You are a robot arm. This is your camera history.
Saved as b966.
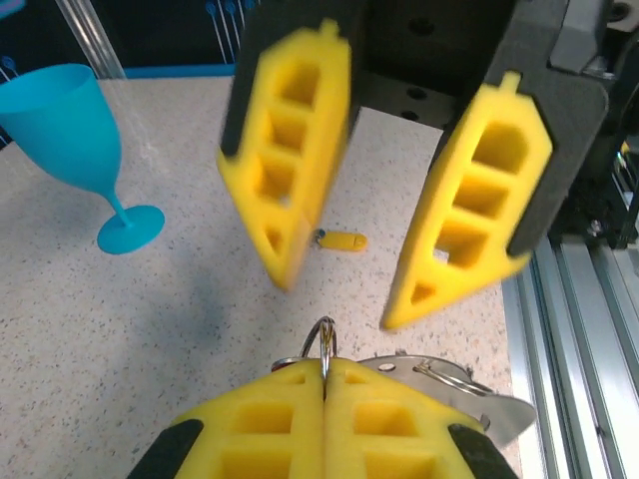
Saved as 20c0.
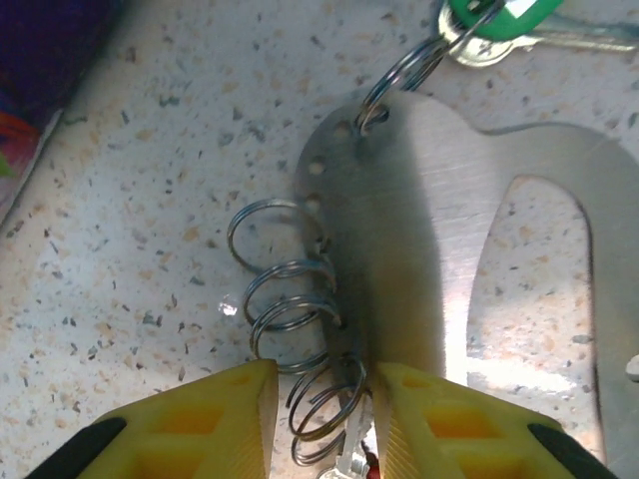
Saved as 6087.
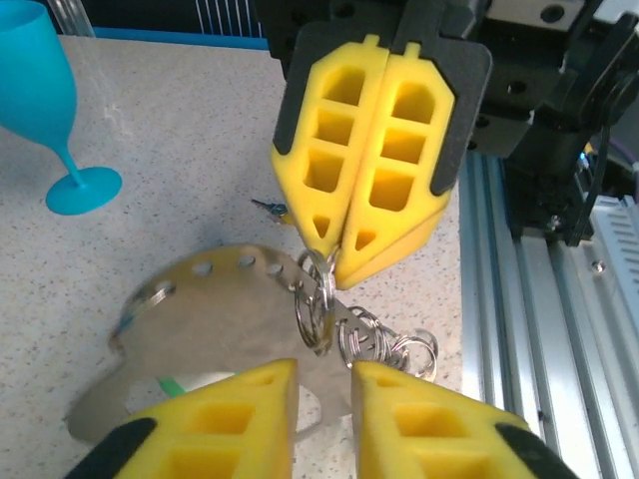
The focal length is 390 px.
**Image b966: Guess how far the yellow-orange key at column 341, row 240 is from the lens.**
379 mm

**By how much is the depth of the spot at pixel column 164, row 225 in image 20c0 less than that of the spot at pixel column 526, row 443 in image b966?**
149 mm

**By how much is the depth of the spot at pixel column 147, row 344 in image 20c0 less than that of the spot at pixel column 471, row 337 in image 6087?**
183 mm

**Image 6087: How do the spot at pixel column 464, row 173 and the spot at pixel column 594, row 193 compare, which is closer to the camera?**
the spot at pixel column 594, row 193

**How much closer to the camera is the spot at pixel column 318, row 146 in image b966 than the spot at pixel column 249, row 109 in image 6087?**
419 mm

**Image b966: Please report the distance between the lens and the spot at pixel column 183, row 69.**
750 mm

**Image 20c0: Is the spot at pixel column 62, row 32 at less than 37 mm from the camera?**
no

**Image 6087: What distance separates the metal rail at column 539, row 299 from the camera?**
308 mm

